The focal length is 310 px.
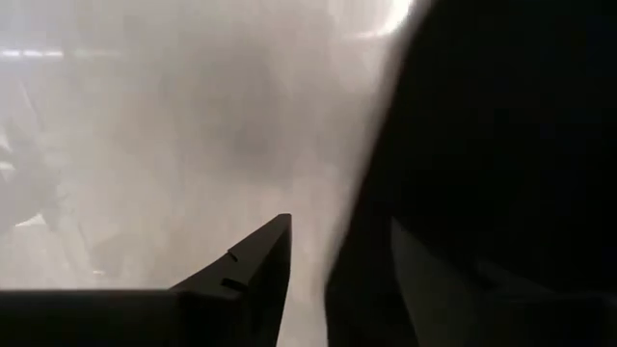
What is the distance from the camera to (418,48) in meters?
0.116

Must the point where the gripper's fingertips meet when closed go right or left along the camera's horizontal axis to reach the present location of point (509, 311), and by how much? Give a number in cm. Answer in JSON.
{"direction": "right", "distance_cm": 2.2}

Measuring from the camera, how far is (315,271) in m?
0.152

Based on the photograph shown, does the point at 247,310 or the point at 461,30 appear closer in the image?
the point at 247,310

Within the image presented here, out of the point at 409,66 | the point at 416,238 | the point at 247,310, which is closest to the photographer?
the point at 247,310

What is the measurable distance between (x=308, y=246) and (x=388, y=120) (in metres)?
0.067

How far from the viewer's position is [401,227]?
95mm

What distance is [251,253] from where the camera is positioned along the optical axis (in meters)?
0.074

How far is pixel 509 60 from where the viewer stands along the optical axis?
114 mm

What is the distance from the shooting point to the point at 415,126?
0.125 meters

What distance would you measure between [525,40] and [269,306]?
0.124 m

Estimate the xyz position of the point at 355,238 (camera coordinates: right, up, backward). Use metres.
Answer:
(0.020, -0.029, -0.145)

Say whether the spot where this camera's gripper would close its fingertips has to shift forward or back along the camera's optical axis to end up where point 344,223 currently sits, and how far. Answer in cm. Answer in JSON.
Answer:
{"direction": "forward", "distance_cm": 3.4}

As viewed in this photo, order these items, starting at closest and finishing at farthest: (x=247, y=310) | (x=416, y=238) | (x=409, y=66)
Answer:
1. (x=247, y=310)
2. (x=416, y=238)
3. (x=409, y=66)

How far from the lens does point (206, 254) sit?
0.147m

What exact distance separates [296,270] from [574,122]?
130 mm

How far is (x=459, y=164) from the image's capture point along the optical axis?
128 millimetres

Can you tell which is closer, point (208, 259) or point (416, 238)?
point (416, 238)

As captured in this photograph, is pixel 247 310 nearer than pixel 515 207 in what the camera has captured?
Yes

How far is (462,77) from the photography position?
118 millimetres

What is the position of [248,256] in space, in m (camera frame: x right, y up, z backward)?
(-0.015, -0.019, -0.072)

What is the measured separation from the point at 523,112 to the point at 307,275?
0.115 m

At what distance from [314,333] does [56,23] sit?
175 mm

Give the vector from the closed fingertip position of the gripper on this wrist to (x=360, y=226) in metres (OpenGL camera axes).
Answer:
(0.011, -0.005, -0.034)

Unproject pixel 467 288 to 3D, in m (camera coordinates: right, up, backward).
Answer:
(0.031, -0.023, -0.062)

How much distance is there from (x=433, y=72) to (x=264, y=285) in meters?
0.097

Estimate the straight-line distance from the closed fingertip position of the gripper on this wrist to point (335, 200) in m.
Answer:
0.031
